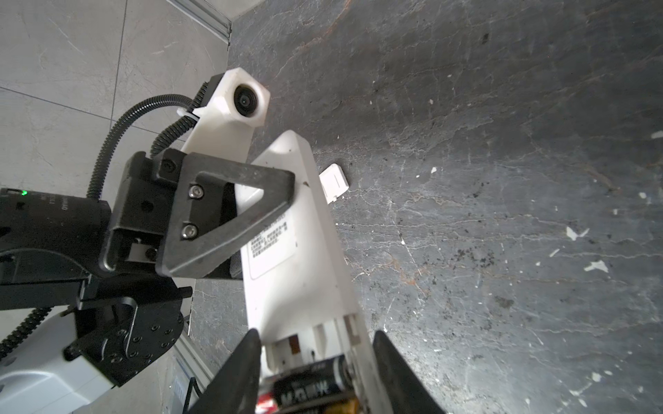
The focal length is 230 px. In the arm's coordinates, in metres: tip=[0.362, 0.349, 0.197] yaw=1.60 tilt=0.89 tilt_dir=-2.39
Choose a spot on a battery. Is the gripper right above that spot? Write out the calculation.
Battery: pixel (308, 382)
Where the gripper would land: (315, 339)
Gap right in the image: about 0.006 m (as if seen from straight overhead; perspective puts the point's pixel left of the landing spot)
Gap up in the image: about -0.008 m
Image right, in the arm's axes = (cos(yaw), sin(yaw)) = (cos(1.60), sin(1.60)) = (-0.029, 1.000)
Image up, in the arm's axes = (-sin(yaw), cos(yaw)) = (-1.000, -0.029)
Move = gap right * image right + gap up * image up = 0.006 * (-0.029, 1.000) + (-0.008) * (-1.000, -0.029) = (0.008, 0.006) m
Goal = tip + move = (0.362, 0.349) + (0.008, 0.006) = (0.370, 0.355) m
Distance to move = sqrt(0.008^2 + 0.006^2) = 0.010 m
Lined up (within 0.02 m)? 0.010 < 0.02, so yes
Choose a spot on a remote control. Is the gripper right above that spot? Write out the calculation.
Remote control: pixel (297, 273)
Where the gripper would land: (315, 339)
Gap right in the image: about -0.002 m
Gap up in the image: about 0.025 m
Image right, in the arm's axes = (cos(yaw), sin(yaw)) = (cos(1.60), sin(1.60)) = (-0.029, 1.000)
Image up, in the arm's axes = (-sin(yaw), cos(yaw)) = (-1.000, -0.029)
Move = gap right * image right + gap up * image up = -0.002 * (-0.029, 1.000) + 0.025 * (-1.000, -0.029) = (-0.025, -0.003) m
Goal = tip + move = (0.362, 0.349) + (-0.025, -0.003) = (0.337, 0.346) m
Distance to move = sqrt((-0.025)^2 + (-0.003)^2) = 0.025 m
Lined up (within 0.02 m)? 0.025 >= 0.02, so no
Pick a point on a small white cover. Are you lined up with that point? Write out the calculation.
Small white cover: pixel (334, 182)
Where the gripper would land: (315, 339)
Gap right in the image: about -0.107 m (as if seen from straight overhead; perspective puts the point's pixel right of the landing spot)
Gap up in the image: about 0.115 m
Image right, in the arm's axes = (cos(yaw), sin(yaw)) = (cos(1.60), sin(1.60)) = (-0.029, 1.000)
Image up, in the arm's axes = (-sin(yaw), cos(yaw)) = (-1.000, -0.029)
Move = gap right * image right + gap up * image up = -0.107 * (-0.029, 1.000) + 0.115 * (-1.000, -0.029) = (-0.112, -0.110) m
Goal = tip + move = (0.362, 0.349) + (-0.112, -0.110) = (0.250, 0.239) m
Distance to move = sqrt((-0.112)^2 + (-0.110)^2) = 0.157 m
Lined up (within 0.02 m)? 0.157 >= 0.02, so no
